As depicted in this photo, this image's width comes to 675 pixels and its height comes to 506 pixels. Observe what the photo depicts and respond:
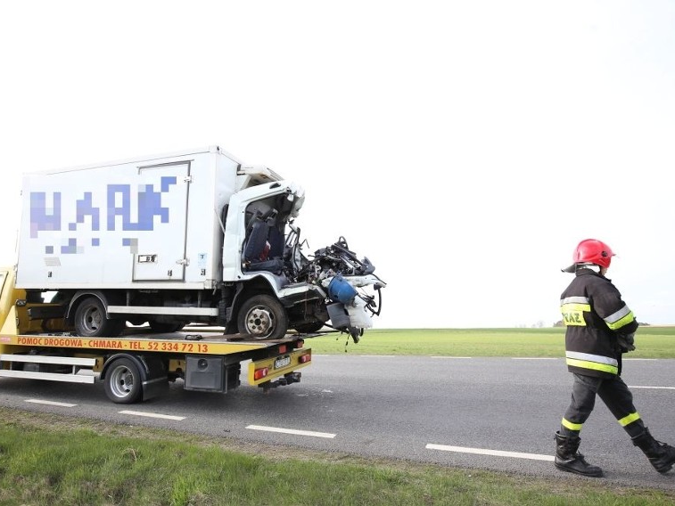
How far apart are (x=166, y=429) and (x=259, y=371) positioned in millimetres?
1381

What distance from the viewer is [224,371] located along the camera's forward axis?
635cm

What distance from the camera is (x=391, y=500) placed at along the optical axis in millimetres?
3323

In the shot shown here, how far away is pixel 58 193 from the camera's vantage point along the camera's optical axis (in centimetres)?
816

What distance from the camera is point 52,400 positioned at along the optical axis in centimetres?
732

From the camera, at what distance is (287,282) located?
699 cm

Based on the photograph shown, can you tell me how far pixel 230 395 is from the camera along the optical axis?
757 centimetres

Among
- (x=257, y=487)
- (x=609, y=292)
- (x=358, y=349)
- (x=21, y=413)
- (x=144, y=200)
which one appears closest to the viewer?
(x=257, y=487)

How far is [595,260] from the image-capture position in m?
4.40

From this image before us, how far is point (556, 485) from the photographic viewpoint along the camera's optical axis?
12.4ft

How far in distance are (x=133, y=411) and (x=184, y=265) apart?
7.06 ft

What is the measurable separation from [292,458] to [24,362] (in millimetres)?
5957

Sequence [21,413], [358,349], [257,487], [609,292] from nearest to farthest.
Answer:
1. [257,487]
2. [609,292]
3. [21,413]
4. [358,349]

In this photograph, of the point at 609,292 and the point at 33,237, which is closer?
the point at 609,292

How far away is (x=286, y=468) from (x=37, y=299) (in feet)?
23.0

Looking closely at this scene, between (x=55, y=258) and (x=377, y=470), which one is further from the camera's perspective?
(x=55, y=258)

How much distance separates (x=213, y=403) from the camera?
6.99 metres

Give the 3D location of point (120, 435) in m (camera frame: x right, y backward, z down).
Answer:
(-2.37, -5.15, 1.99)

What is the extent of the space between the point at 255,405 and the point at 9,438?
304cm

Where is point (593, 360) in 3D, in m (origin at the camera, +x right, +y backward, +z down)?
(2.26, -4.19, 0.95)

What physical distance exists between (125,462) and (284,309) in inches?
124

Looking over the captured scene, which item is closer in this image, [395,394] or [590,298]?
[590,298]

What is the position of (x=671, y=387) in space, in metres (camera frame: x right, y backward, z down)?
(5.16, -7.35, 2.09)
